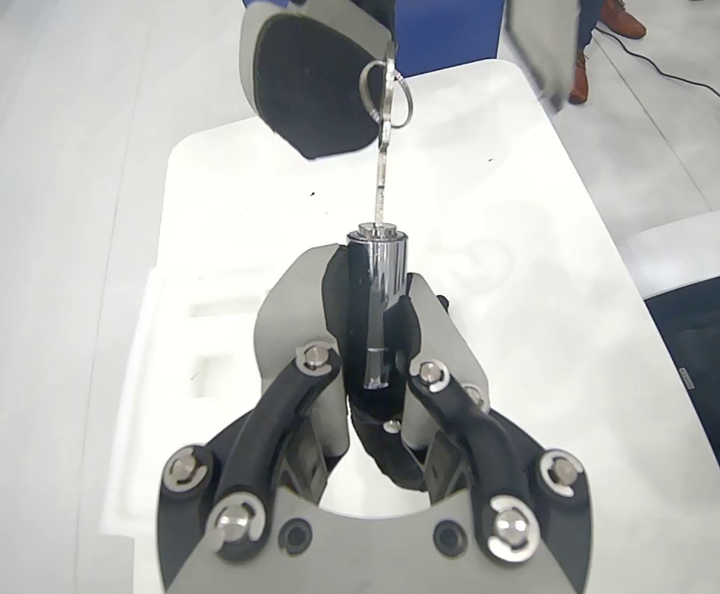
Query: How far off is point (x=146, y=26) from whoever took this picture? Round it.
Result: 190 cm
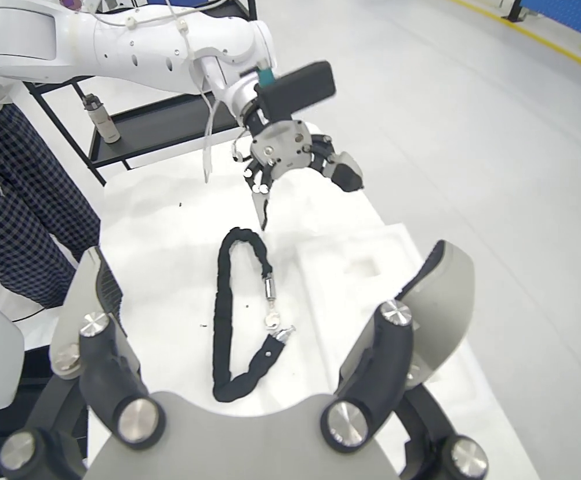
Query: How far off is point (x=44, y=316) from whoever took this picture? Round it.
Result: 74 cm
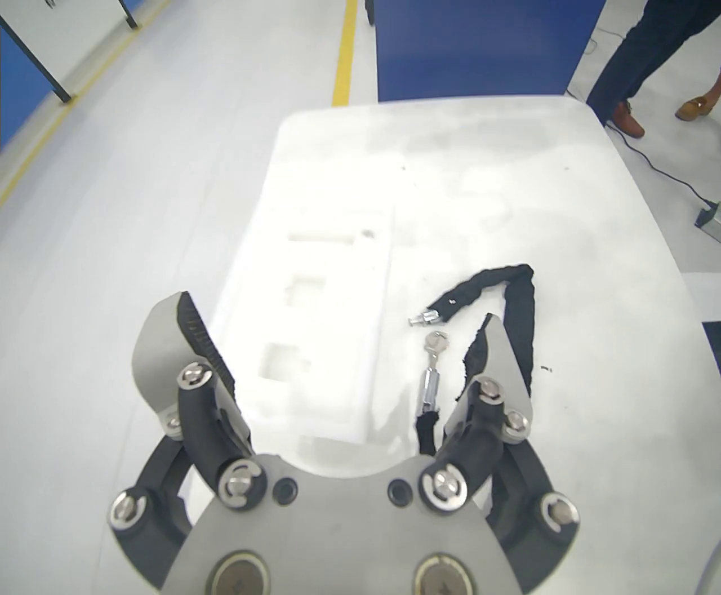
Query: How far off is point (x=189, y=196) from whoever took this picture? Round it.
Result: 137 cm
